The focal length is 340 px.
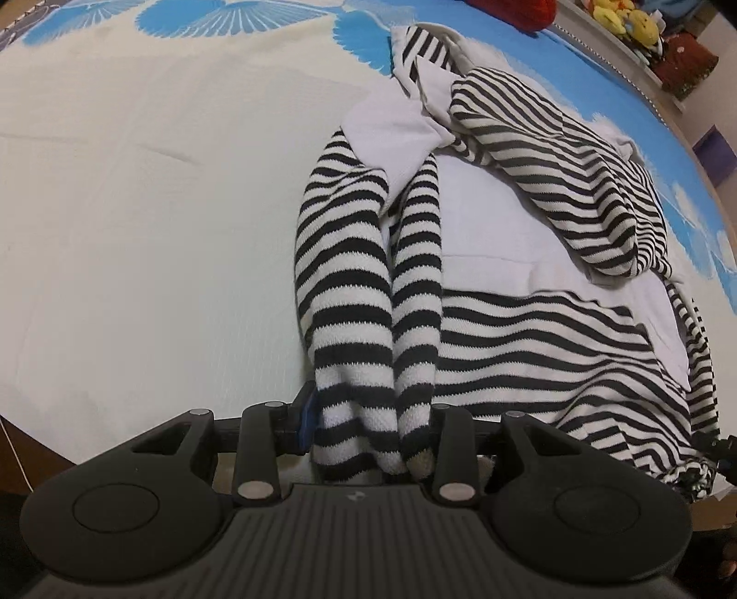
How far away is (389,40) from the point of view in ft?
1.084

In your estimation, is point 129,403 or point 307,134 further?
point 307,134

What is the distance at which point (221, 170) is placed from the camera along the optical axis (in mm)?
196

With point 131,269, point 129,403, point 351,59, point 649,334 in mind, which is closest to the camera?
point 129,403

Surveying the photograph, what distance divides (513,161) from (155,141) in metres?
0.283

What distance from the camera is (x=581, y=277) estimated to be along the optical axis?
24.8 cm

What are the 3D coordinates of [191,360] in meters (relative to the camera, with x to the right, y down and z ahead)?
(-0.083, 0.026, 0.153)

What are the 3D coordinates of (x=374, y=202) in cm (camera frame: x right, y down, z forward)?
(0.8, -5.7, 18.2)

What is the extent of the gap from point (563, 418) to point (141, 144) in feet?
1.145

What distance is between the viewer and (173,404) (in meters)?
0.143

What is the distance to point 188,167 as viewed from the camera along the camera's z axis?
7.53 inches

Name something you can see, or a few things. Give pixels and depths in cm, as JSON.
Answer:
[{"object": "bed", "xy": [138, 231], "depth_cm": 16.8}, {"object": "black-and-white striped garment", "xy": [553, 350], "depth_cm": 20.5}]

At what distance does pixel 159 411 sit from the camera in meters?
0.140

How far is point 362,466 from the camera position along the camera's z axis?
141 millimetres

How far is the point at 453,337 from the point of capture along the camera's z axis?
191 millimetres

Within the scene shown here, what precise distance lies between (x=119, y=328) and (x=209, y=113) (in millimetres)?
173

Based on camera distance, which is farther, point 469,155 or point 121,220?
point 469,155

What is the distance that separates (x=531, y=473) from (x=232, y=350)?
0.464 feet
